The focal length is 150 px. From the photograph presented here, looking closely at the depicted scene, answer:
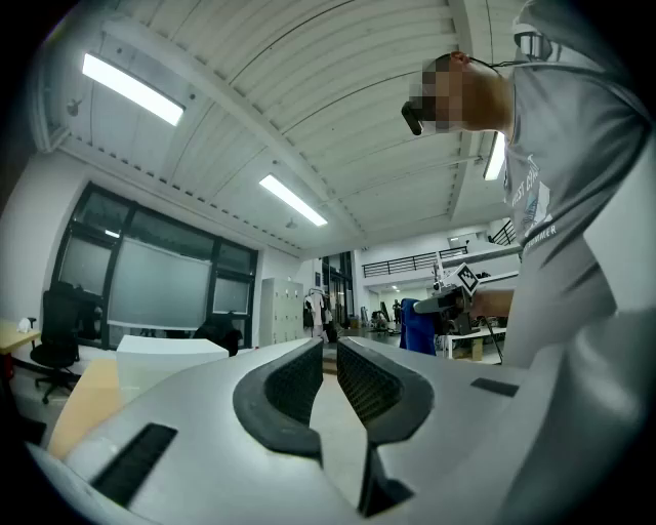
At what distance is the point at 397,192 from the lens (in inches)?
89.16

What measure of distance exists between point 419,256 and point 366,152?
6.813m

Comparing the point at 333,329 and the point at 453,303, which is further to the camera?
the point at 333,329

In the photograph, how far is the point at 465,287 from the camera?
27.0 cm

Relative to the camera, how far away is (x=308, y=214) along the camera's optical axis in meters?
2.204

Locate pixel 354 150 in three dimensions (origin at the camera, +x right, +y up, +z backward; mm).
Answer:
(289, 1325, -1584)

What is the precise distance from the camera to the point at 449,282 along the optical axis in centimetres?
30.6

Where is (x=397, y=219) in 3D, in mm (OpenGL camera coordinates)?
(1426, 897, -3060)

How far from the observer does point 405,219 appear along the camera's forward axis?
9.998 feet

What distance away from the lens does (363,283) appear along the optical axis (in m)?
7.576

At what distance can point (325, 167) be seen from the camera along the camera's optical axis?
1.833 meters

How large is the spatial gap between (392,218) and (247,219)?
2.972 m

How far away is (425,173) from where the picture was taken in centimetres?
184.0

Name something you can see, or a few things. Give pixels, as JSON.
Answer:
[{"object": "white microwave", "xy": [169, 354]}]

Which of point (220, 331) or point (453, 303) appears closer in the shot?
point (453, 303)

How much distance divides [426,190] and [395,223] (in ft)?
3.540

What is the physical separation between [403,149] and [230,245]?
3578mm

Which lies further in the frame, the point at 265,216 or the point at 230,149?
the point at 265,216
